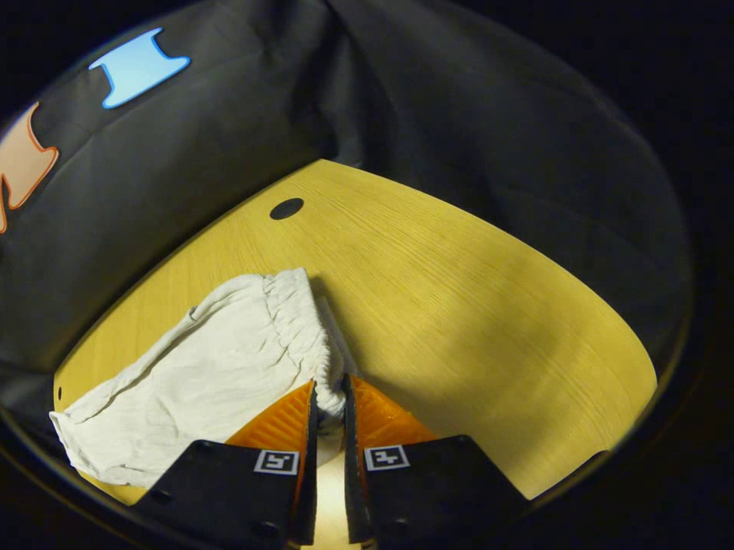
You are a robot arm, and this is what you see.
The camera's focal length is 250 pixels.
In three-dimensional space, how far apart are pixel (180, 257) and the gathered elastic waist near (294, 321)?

33.9 cm

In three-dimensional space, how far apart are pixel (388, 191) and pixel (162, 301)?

38.0 cm

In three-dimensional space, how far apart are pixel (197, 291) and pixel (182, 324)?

7.9 cm

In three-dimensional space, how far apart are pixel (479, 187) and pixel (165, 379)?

71.5 cm

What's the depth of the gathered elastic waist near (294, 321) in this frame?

17.6 cm

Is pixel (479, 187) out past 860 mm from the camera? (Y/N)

N

